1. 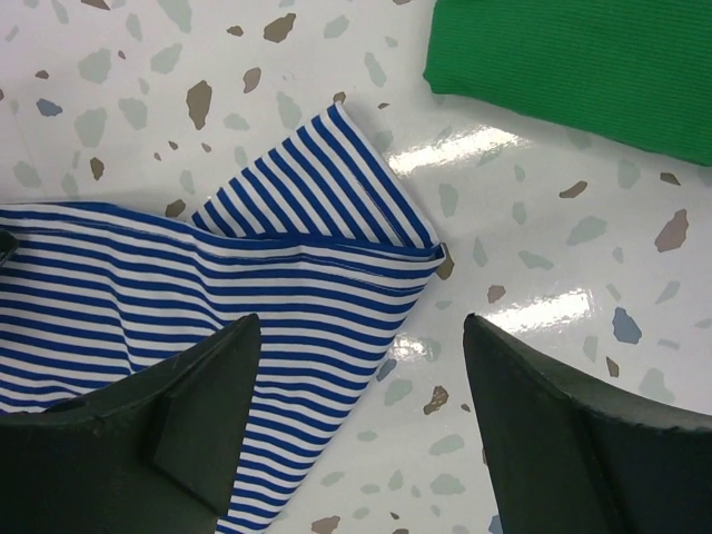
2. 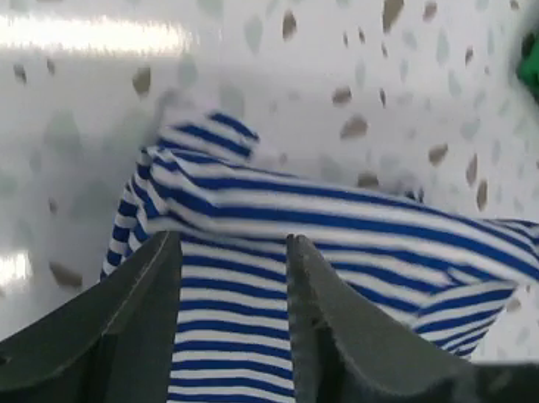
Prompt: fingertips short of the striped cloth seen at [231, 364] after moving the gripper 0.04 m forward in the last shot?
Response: No.

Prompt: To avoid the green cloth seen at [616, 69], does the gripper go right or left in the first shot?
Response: left

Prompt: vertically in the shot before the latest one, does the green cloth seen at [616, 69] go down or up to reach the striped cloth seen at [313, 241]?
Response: down

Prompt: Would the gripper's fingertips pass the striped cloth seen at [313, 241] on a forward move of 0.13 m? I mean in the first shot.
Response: Yes.

